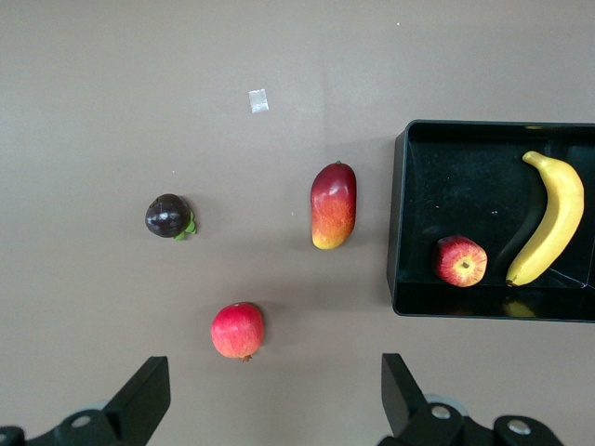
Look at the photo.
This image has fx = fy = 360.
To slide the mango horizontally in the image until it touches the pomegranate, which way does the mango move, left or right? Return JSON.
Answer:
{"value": "left"}
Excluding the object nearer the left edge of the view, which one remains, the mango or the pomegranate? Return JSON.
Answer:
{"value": "the mango"}
